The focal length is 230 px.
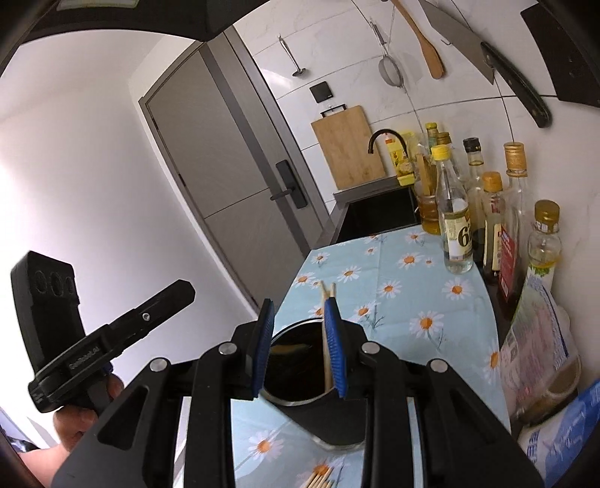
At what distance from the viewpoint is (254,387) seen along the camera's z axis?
67 mm

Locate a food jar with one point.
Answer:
(540,353)

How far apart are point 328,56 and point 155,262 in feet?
4.94

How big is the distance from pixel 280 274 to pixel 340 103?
1147 millimetres

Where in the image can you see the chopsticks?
[326, 356]

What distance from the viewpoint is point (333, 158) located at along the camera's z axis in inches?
40.66

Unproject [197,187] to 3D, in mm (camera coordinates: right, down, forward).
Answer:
(-681, -416, 1422)

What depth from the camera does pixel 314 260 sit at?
0.71 metres

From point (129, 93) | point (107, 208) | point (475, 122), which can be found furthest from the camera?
point (129, 93)

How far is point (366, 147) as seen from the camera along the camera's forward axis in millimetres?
954

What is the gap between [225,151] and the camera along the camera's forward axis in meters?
1.23

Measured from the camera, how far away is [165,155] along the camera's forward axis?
52.69 inches

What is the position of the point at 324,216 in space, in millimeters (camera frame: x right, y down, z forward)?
(145, -178, 1253)

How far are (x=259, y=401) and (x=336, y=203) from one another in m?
0.98

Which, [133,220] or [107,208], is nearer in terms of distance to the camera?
[107,208]

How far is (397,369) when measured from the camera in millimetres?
65

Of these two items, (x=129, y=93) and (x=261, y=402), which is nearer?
(x=261, y=402)

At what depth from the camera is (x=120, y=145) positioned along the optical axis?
3.581 ft

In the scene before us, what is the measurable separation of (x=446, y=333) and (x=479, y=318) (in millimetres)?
63
